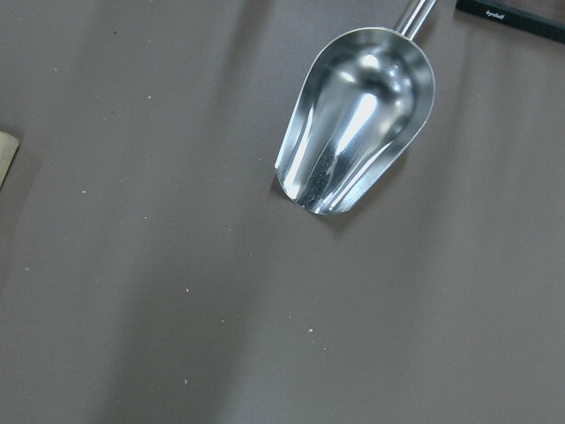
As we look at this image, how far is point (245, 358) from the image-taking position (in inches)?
12.51

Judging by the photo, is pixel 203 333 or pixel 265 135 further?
pixel 265 135

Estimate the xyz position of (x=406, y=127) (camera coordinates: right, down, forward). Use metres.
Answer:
(0.096, -0.065, 0.319)

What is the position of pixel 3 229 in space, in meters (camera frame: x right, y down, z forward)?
(-0.226, 0.015, 0.329)

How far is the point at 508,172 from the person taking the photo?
34.3 cm

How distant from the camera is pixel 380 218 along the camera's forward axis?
1.101ft

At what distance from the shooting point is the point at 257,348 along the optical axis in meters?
0.319

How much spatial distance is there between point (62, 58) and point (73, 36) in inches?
0.87

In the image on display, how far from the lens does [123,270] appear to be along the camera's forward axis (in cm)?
32.6

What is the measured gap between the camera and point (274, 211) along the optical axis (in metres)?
0.335

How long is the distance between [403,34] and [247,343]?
27.0 centimetres

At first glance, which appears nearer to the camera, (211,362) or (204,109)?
(211,362)

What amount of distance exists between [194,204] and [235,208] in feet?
0.110

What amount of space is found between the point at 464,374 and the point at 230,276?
0.199 meters

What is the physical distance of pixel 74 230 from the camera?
0.330 m

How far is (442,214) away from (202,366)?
0.228 meters

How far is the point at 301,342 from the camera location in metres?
0.320

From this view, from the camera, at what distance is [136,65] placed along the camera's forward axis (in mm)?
351

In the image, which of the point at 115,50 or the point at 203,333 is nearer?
the point at 203,333

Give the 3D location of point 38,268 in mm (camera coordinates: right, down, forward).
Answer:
(-196, 46, 325)

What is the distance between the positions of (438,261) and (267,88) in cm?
20.3
